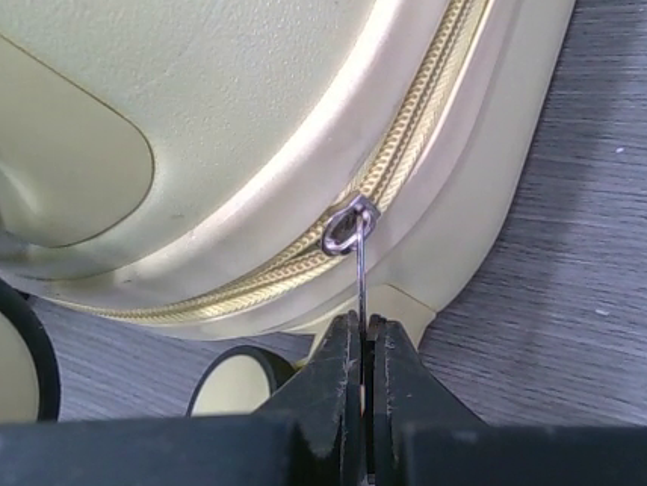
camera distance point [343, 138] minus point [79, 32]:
1 inch
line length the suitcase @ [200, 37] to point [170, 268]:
2 inches
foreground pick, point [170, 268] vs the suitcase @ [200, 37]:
the suitcase @ [200, 37]
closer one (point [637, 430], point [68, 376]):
point [637, 430]
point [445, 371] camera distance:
9 inches
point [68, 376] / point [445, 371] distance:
9 inches
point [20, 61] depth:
4 inches
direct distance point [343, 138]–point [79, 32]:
2 inches
